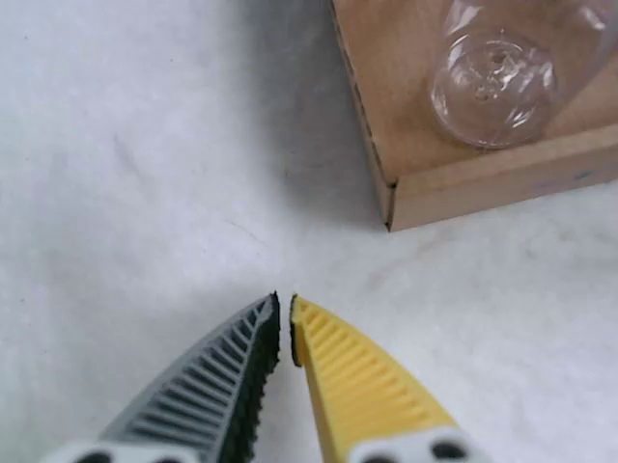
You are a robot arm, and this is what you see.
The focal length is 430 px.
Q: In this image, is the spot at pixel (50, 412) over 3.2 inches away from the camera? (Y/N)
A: Y
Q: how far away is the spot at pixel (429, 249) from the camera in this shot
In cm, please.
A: About 16.3 centimeters
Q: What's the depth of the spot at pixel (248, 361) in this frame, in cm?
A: About 10.3 centimeters
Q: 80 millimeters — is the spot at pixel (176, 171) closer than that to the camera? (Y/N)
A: N
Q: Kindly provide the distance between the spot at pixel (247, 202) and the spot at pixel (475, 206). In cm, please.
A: About 8.8 centimeters
